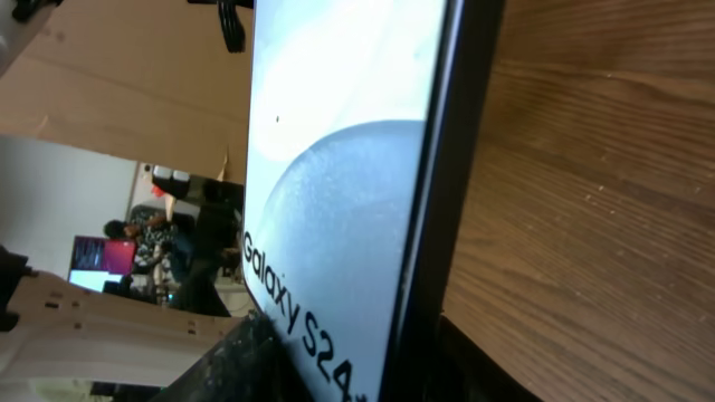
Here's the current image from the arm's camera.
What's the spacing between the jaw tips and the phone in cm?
Around 6.7 cm.
